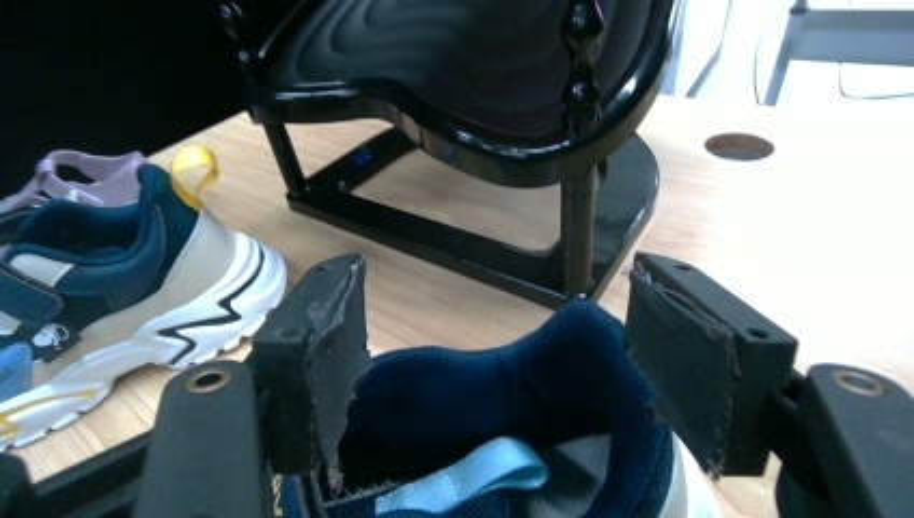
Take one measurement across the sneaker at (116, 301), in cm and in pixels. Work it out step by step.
Actual size ~ 10.0 cm
Edges: (69, 201), (145, 363)
Size in the image = sqrt((145 - 69)**2 + (363 - 201)**2) = 179 px
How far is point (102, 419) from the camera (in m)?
0.25
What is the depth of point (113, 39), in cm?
67.7
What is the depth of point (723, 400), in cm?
7.0
